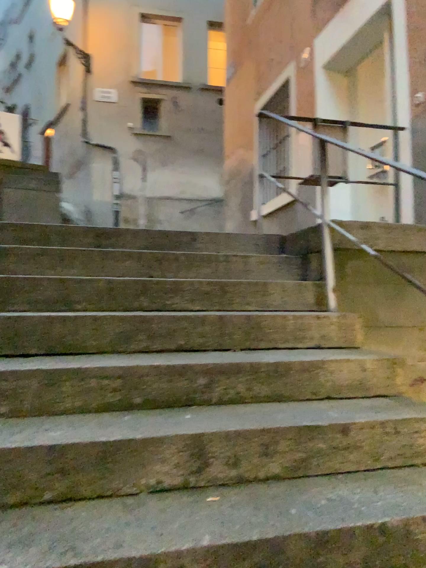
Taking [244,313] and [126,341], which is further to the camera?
[244,313]

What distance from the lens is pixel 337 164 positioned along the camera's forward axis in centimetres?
453

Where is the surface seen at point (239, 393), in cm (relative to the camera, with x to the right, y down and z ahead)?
(10, 44, 178)

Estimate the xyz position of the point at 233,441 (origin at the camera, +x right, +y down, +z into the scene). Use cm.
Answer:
(6, 51, 145)

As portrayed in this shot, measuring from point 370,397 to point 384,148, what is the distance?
8.17 feet

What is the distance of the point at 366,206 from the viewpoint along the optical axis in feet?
14.6

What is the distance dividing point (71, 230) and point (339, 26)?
3223 mm

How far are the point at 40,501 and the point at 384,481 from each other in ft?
3.36

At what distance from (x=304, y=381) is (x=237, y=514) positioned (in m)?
0.74

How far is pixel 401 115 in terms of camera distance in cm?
359

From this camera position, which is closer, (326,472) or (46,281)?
(326,472)

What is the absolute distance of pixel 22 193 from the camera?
13.7 feet

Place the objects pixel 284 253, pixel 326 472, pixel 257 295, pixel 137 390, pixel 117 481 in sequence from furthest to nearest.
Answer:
pixel 284 253, pixel 257 295, pixel 137 390, pixel 326 472, pixel 117 481

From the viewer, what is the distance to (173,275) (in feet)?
8.63

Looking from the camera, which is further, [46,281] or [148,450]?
[46,281]

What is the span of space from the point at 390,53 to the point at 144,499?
3747mm

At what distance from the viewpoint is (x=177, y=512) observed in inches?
48.5

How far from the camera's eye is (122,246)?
2799 mm

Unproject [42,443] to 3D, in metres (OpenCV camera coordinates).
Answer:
(-0.47, 0.46, 1.29)

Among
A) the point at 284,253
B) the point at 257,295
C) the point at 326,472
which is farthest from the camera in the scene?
the point at 284,253

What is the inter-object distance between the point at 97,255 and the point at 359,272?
1.49 m

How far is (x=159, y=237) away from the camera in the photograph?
2.98m

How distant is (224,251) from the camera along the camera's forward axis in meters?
2.92
